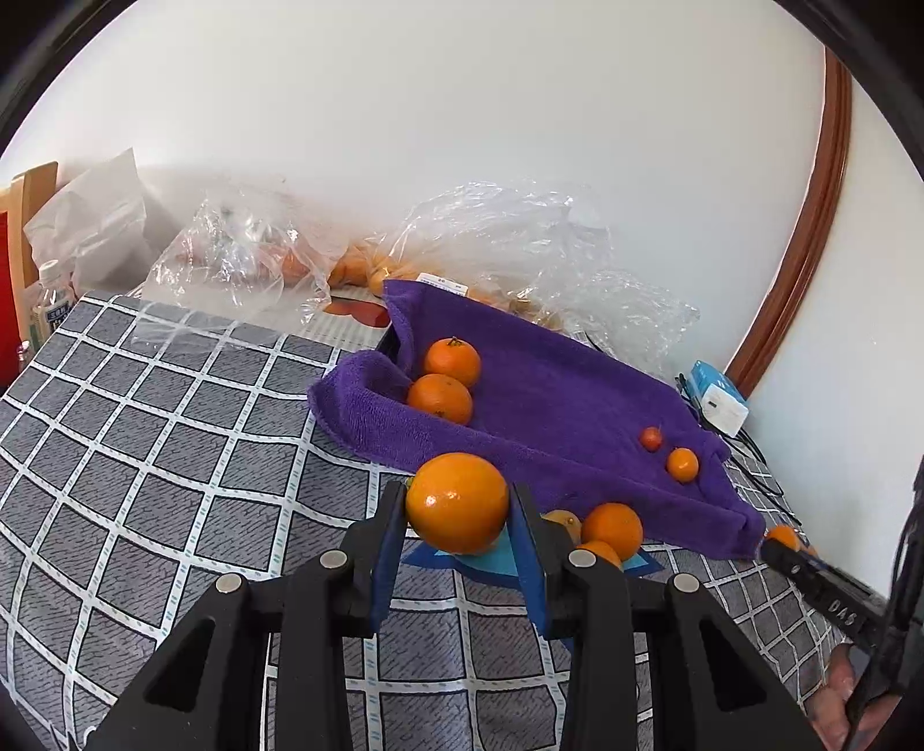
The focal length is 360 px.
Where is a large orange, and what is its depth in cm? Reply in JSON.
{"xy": [457, 503], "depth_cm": 9.9}
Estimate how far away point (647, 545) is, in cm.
21.0
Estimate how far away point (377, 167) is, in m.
0.374
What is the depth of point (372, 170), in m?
0.376
